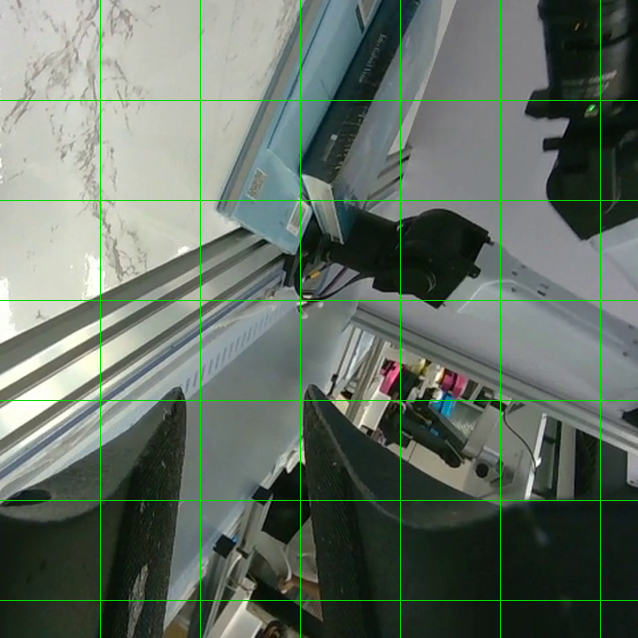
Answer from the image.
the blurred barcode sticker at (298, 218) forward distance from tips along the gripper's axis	0.268 m
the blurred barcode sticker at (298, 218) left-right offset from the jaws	Right 0.045 m
